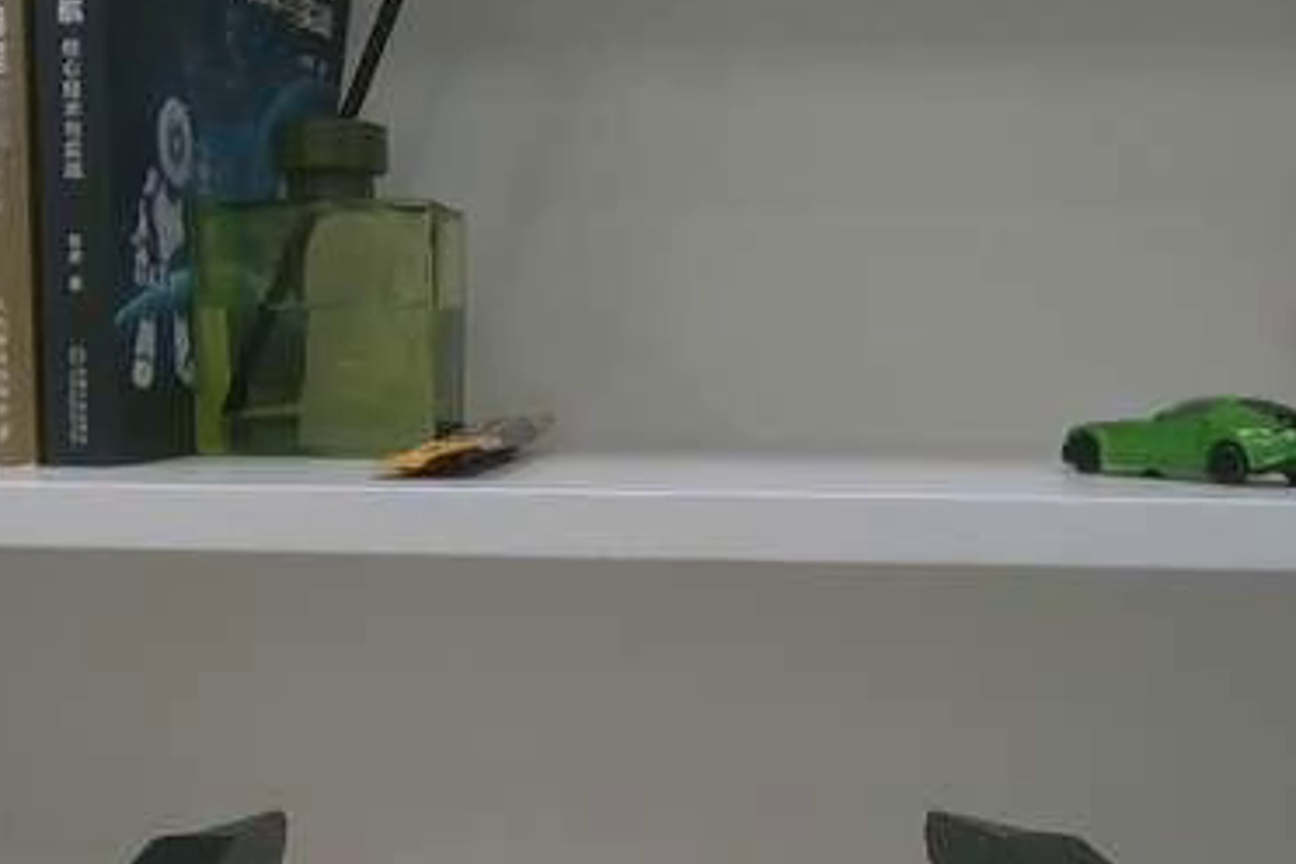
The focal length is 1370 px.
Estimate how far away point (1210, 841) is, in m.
0.594
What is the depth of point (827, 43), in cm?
56.8
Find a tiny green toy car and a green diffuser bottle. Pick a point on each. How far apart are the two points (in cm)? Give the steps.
Tiny green toy car: at (1224, 437), depth ≈ 38.5 cm
Green diffuser bottle: at (329, 294), depth ≈ 47.1 cm
Difference in the image plane ≈ 27.1 cm
Depth difference = 47.1 − 38.5 = 8.6 cm
Total distance = √(difference in the image plane² + depth difference²) = √(27.1² + 8.6²) = 28.4 cm
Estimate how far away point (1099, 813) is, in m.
0.598
